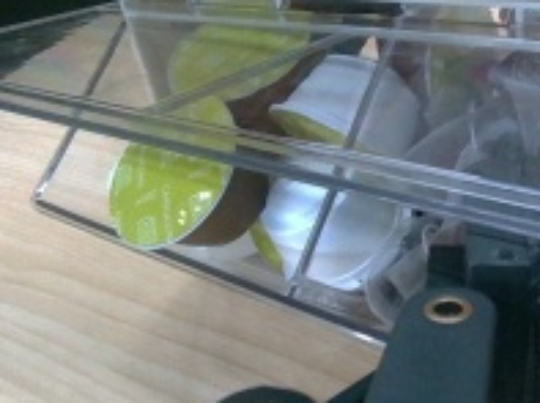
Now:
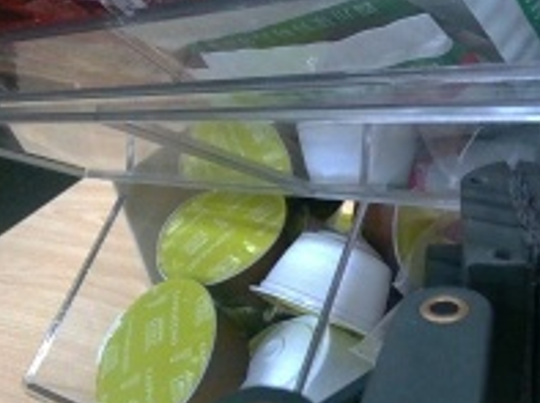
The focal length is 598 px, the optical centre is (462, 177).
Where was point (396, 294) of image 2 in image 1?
[424, 125]
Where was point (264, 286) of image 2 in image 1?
[286, 104]
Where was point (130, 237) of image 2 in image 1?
[137, 61]
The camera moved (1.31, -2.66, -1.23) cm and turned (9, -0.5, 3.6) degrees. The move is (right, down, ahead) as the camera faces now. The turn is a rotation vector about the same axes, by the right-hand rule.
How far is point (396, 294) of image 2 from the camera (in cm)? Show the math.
Match in image 1: (424, 125)
Lens distortion: small
Corrected for the turn = (424, 125) rotated by (-9, 0.5, -3.6) degrees = (429, 221)
Parallax in y = 221 - 294 = -73 px
Pixels from centre = 221 - 177 = 44 px
Depth = (focal length * move down - pixels from centre * move ahead) / parallax = (598 * (-2.66) - 44 * (-1.23)) / (-73) = (-1590.68 - (-54.12)) / (-73) = -1536.56 / (-73) = 21.0 cm
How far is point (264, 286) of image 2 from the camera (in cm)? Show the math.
Match in image 1: (286, 104)
Lens distortion: small
Corrected for the turn = (286, 104) rotated by (-9, 0.5, -3.6) degrees = (291, 209)
Parallax in y = 209 - 286 = -77 px
Pixels from centre = 209 - 177 = 32 px
Depth = (focal length * move down - pixels from centre * move ahead) / parallax = (598 * (-2.66) - 32 * (-1.23)) / (-77) = (-1590.68 - (-39.36)) / (-77) = -1551.32 / (-77) = 20.1 cm
